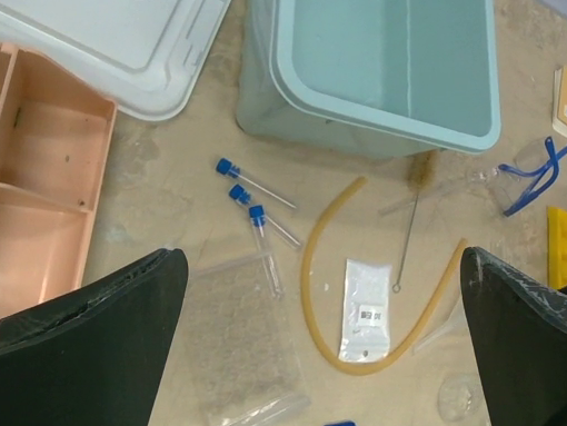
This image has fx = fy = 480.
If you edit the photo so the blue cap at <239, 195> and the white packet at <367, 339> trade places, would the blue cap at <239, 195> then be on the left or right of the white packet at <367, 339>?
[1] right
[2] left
[1] right
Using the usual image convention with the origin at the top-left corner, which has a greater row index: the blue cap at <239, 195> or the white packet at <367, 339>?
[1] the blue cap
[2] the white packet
[2] the white packet
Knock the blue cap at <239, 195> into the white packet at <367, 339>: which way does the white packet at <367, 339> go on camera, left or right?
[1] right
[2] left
[1] right
